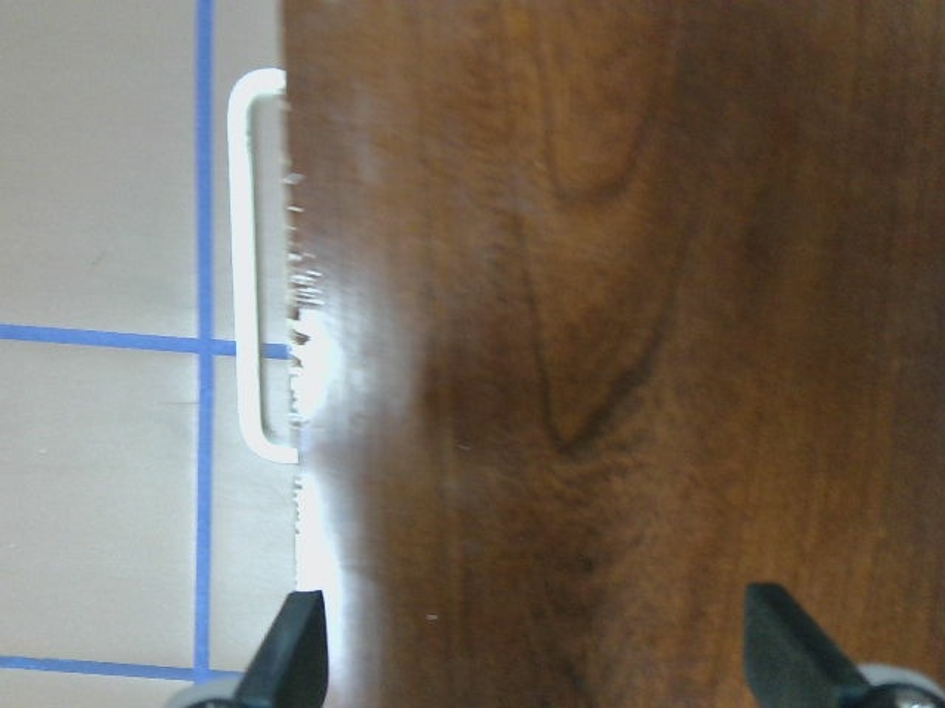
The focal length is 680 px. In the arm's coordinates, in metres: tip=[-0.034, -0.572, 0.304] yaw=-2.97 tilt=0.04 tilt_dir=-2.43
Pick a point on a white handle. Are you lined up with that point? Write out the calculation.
White handle: pixel (245, 267)
Going straight down, the gripper lands at: (510, 518)
Gap right in the picture ~ -0.156 m
Gap up in the picture ~ 0.092 m
Picture right, in the arm's axes = (cos(yaw), sin(yaw)) = (cos(-2.97), sin(-2.97)) = (-0.985, -0.171)
Picture up, in the arm's axes = (-sin(yaw), cos(yaw)) = (0.171, -0.985)
Move = gap right * picture right + gap up * picture up = -0.156 * (-0.985, -0.171) + 0.092 * (0.171, -0.985) = (0.169, -0.064) m
Target = tip + move = (-0.034, -0.572) + (0.169, -0.064) = (0.135, -0.636) m
Length of the move = sqrt(0.169**2 + (-0.064)**2) = 0.181 m
Lined up (within 0.02 m)? 0.181 >= 0.02, so no
